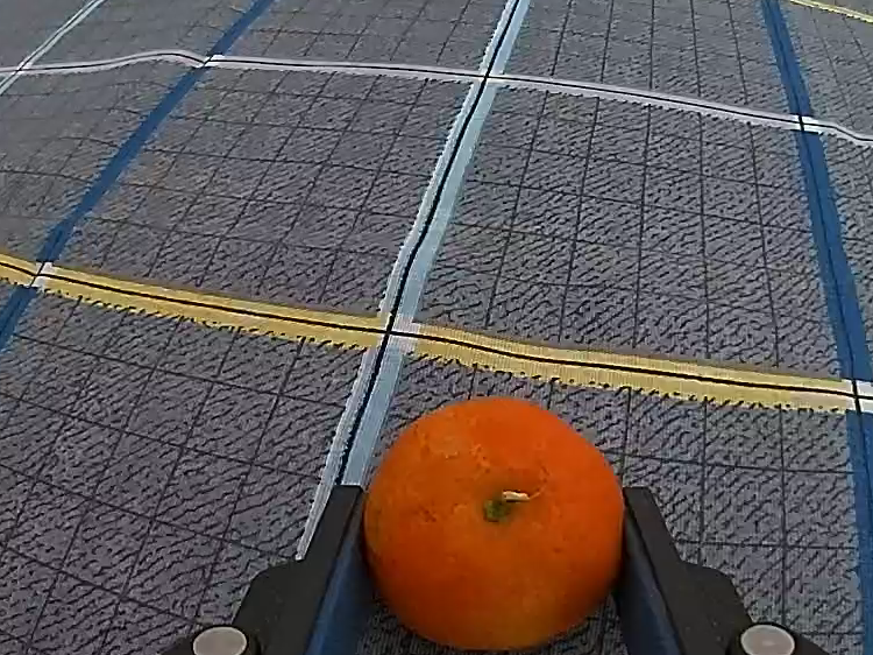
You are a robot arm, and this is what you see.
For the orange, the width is 3.8 centimeters.
